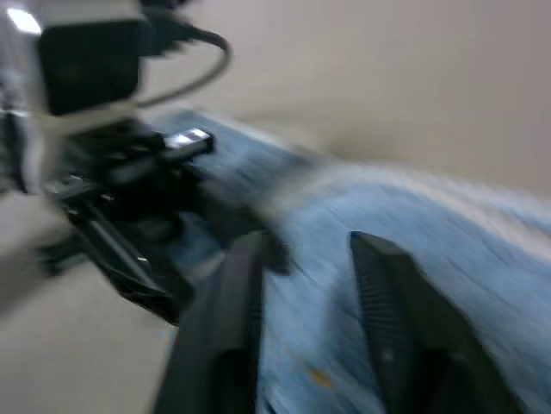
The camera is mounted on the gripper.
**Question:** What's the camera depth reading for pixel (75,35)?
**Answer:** Around 118 mm.

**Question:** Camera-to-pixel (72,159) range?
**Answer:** The camera is 144 mm from pixel (72,159).

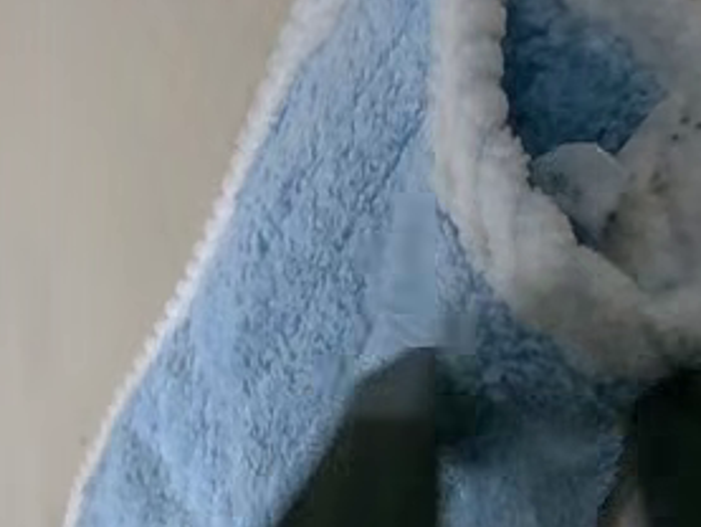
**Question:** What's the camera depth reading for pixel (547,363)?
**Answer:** Around 88 mm.

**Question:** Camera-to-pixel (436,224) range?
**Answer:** The camera is 109 mm from pixel (436,224).

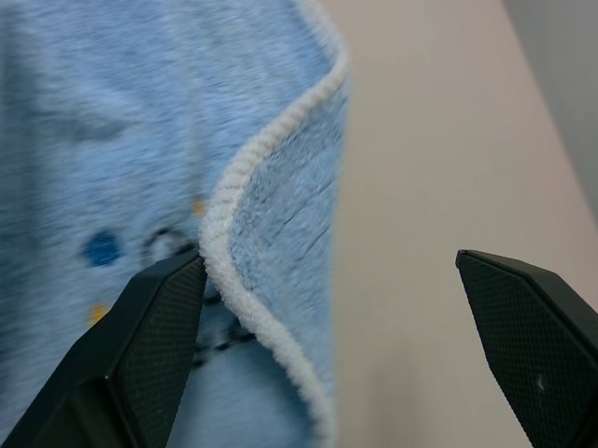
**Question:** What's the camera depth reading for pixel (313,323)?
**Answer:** Around 121 mm.

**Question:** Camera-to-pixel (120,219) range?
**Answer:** The camera is 100 mm from pixel (120,219).

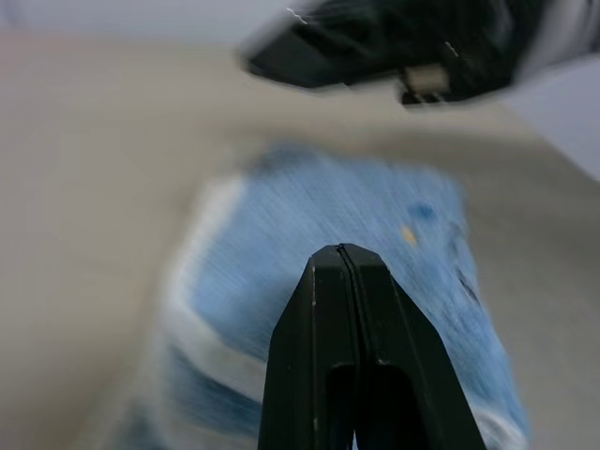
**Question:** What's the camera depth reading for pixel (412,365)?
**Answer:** Around 59 mm.

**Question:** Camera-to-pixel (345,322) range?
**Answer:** The camera is 65 mm from pixel (345,322).

